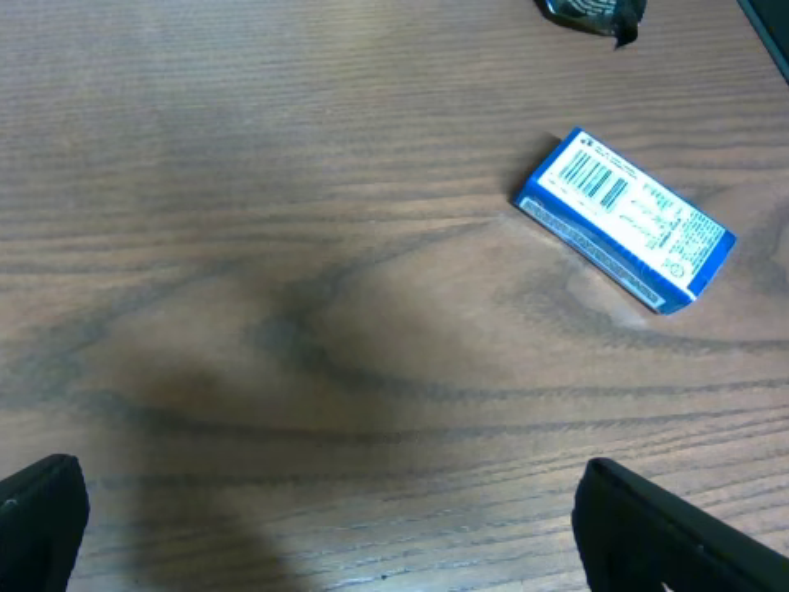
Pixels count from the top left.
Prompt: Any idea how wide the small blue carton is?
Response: 0.040 m

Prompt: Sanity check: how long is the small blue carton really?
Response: 0.076 m

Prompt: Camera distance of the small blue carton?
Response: 0.205 m

